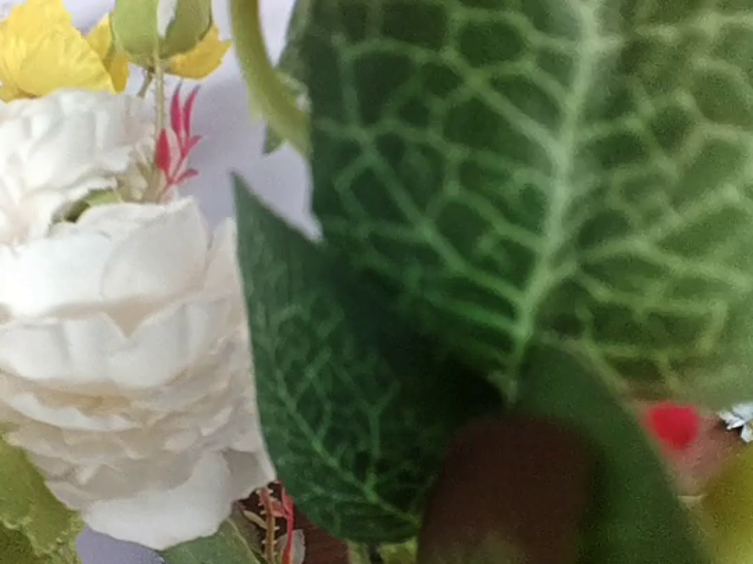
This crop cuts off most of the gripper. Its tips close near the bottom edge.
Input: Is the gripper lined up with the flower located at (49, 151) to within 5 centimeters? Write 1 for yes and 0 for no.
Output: 0
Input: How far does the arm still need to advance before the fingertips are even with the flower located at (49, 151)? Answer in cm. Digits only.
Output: 2.4
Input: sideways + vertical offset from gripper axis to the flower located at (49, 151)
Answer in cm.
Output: left by 8.5, up by 8.3
